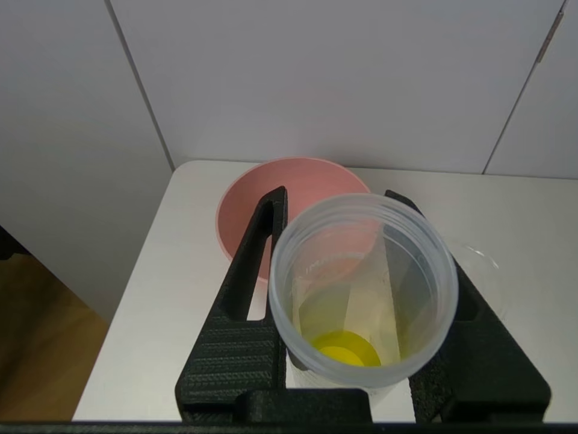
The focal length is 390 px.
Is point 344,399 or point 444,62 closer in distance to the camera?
point 344,399

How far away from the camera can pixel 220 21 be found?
361 millimetres

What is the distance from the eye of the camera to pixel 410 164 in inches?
18.68

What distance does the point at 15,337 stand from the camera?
1.20 metres

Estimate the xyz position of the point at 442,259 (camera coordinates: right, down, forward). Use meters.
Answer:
(0.031, 0.008, 0.077)

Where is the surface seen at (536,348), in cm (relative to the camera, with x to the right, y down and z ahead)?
(22.5, 11.9, 34.3)

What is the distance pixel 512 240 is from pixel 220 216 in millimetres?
311

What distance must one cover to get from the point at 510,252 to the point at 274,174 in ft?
0.86

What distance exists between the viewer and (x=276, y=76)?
0.40 metres

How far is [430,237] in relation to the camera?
80 mm

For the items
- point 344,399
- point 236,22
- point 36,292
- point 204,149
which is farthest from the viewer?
point 36,292

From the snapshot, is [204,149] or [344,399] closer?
[344,399]

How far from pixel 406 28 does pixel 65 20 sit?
1.070ft

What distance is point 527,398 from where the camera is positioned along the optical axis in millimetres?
62

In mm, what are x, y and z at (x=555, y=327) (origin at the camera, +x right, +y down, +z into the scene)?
(249, 103, 353)

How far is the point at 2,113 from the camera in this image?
0.49 meters

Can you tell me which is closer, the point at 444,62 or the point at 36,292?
the point at 444,62

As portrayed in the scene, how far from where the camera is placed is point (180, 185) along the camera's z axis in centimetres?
49.1

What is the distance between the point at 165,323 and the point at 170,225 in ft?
0.39

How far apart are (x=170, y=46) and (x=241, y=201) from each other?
169 millimetres

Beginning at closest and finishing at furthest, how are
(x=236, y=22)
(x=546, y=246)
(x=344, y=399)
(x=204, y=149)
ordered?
(x=344, y=399)
(x=236, y=22)
(x=546, y=246)
(x=204, y=149)

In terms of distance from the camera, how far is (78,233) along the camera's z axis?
0.72 m

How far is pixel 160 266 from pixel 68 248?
0.45 metres
